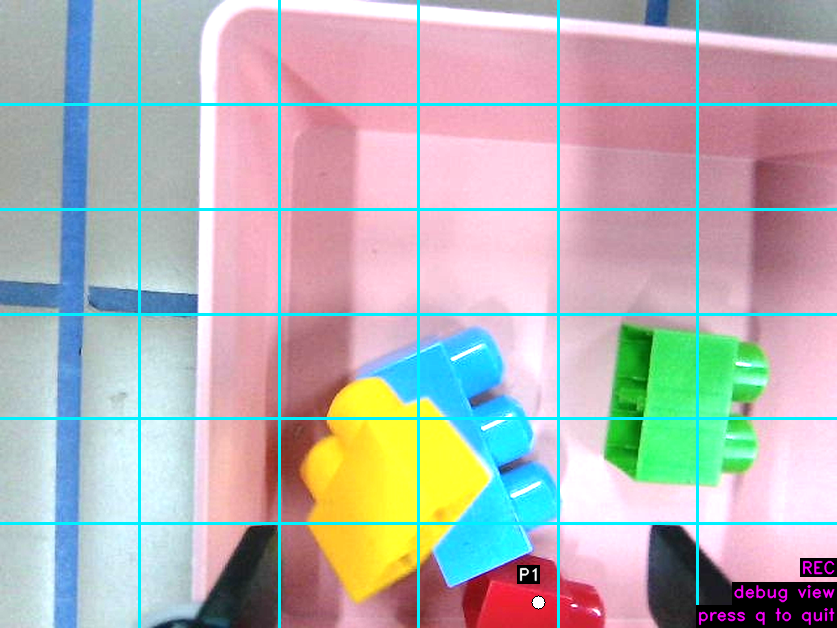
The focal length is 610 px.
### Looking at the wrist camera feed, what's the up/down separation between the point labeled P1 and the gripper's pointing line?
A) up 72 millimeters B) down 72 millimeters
B

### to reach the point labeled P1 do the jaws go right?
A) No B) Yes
B

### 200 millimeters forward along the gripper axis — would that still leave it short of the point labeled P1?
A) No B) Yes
A

